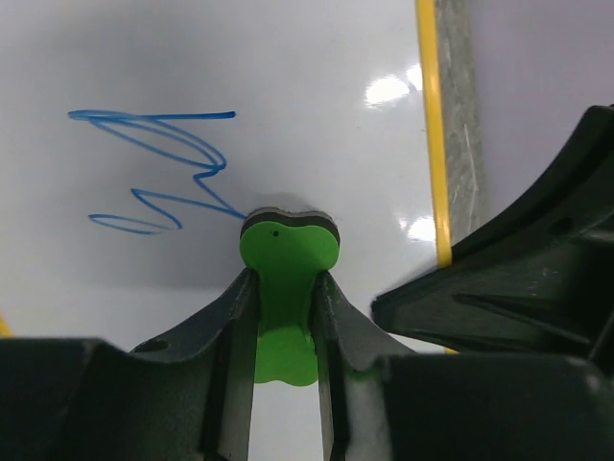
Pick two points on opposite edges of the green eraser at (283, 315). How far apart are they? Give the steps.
Physical size ≈ 6.9 cm
Edge pixels: (279, 380), (291, 212)
Apparent size = √((291 − 279)² + (380 − 212)²) = 168 px
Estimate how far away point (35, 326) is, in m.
0.172
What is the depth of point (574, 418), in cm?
3.1
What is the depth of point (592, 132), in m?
0.146
